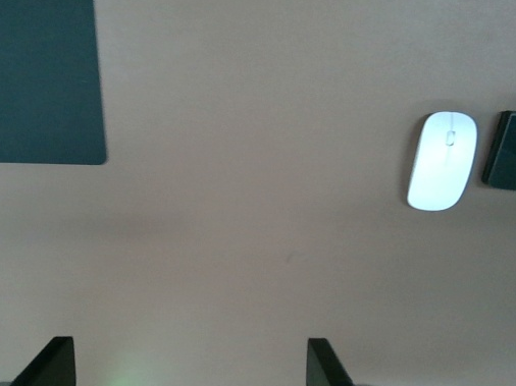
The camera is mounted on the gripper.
Seen from the wrist camera, should the robot steer its gripper left or right to retreat from the mouse?
A: left B: right
A
Where would you grab the mouse, its left or right side, to pull it in toward the middle of the image?
A: left B: right
A
